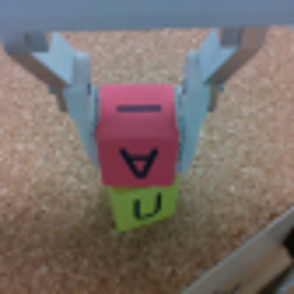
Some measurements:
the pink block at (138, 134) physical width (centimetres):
3.5
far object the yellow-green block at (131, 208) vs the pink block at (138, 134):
yellow-green block
